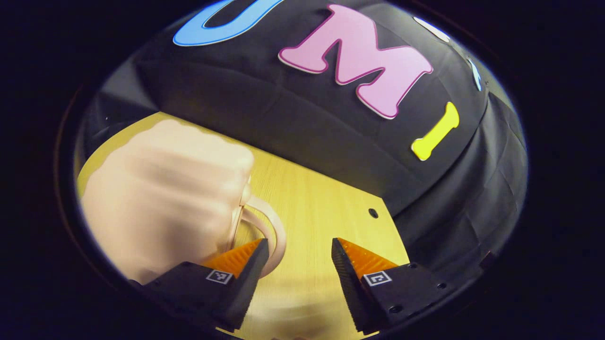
What is the distance between the camera and the counter at (321, 198) (inches)? -> 19.8
what is distance of pixel (331, 207) to the camera
Use inches. -> 19.4
Report the depth value at pixel (406, 175). Use inches. -> 21.4
What distance is pixel (364, 168) from the camera at (inches)? -> 21.9
Please determine how far apart the counter at (321, 198) and pixel (280, 137) are. Use inches. -> 10.6
Which is further off, pixel (303, 80) or pixel (280, 137)? -> pixel (280, 137)
